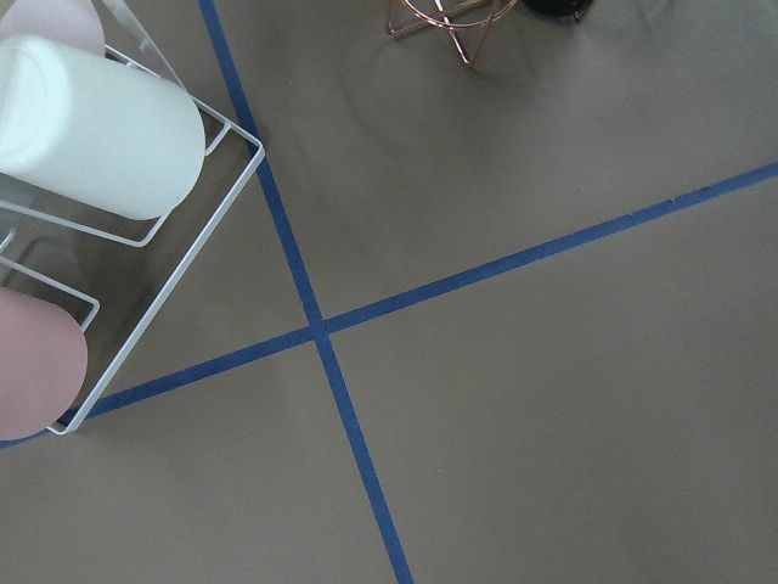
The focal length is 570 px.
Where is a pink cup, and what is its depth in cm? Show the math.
Position in the image: (41, 340)
Opposite edges: (43, 302), (43, 427)
Span in the image = 427 - 302 = 125 px
Real span ~ 6.6 cm
Distance = focal length * real span / span in the image = 570 * 6.6 / 125 = 30.1 cm
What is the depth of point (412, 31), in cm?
40.3
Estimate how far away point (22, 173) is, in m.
0.23
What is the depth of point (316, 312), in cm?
38.3
